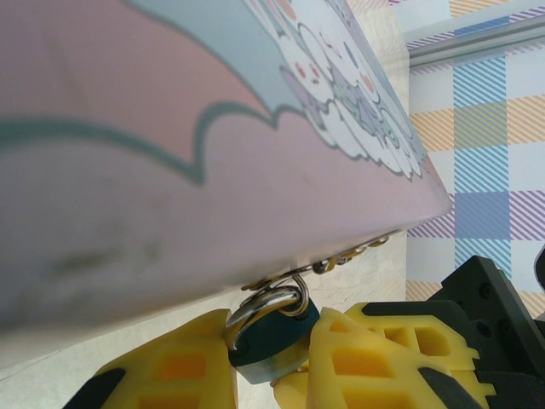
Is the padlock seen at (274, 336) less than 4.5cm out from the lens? no
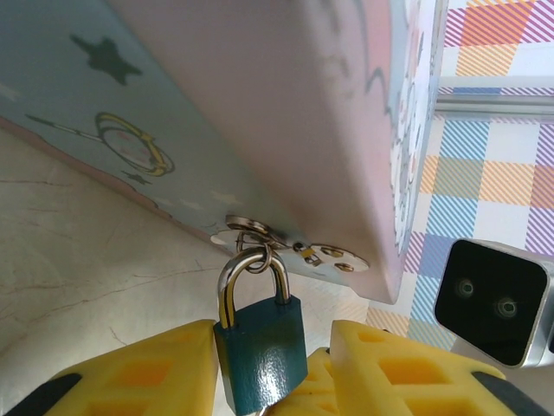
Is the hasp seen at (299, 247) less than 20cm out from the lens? yes
